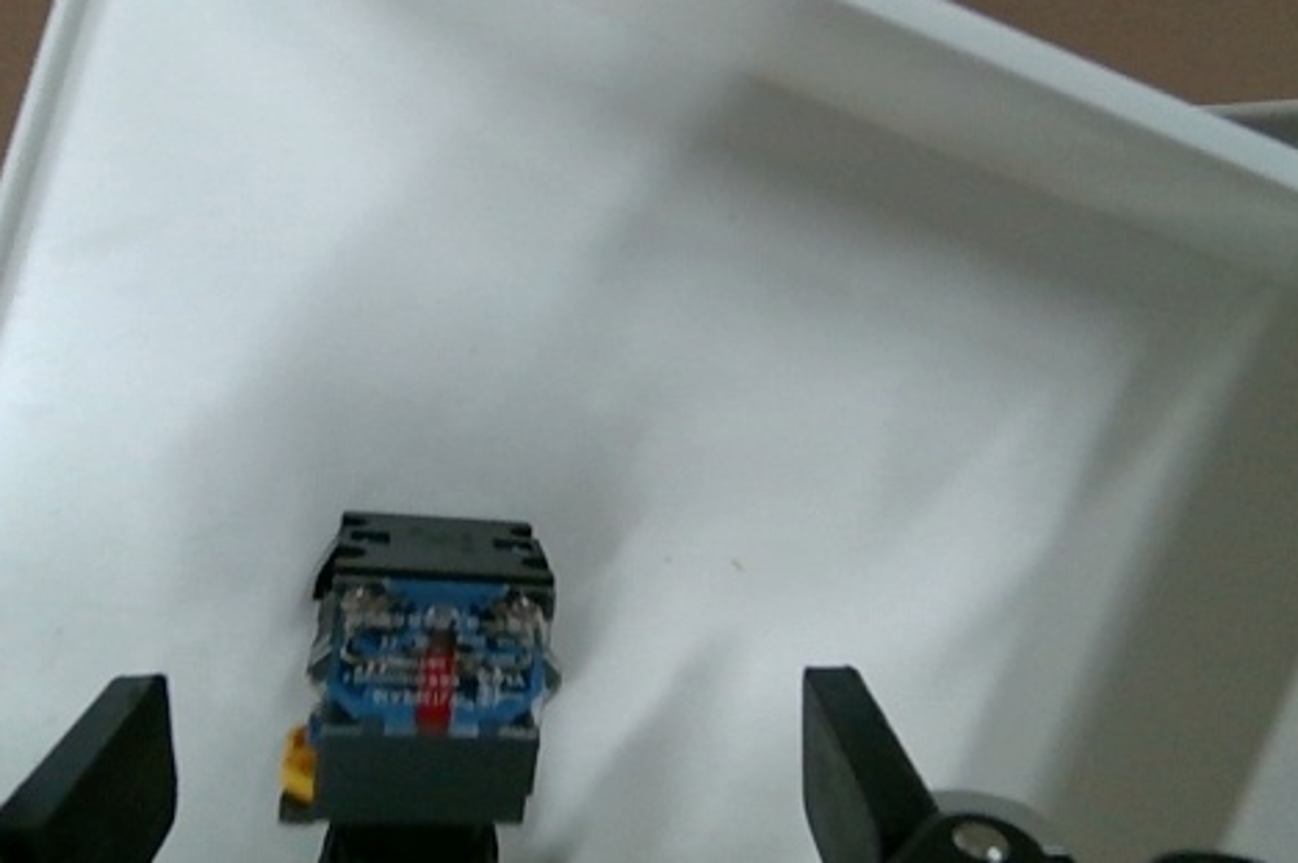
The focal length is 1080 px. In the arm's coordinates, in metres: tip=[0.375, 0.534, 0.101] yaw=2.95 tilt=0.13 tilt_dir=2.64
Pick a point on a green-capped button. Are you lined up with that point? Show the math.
Green-capped button: at (433, 667)
Spot straight below the gripper: (487, 687)
Offset right in the picture ≈ -0.008 m
Offset up in the picture ≈ 0.004 m
Picture right, in the arm's axes = (cos(yaw), sin(yaw)) = (cos(2.95), sin(2.95)) = (-0.982, 0.190)
Picture up, in the arm's axes = (-sin(yaw), cos(yaw)) = (-0.190, -0.982)
Move = offset right × picture right + offset up × picture up = -0.008 × (-0.982, 0.190) + 0.004 × (-0.190, -0.982) = (0.007, -0.005) m
New position = tip + move = (0.375, 0.534) + (0.007, -0.005) = (0.382, 0.529) m
Length of the move = √(0.007² + (-0.005)²) = 0.009 m
Lined up (within 0.02 m)? 0.009 < 0.02, so yes
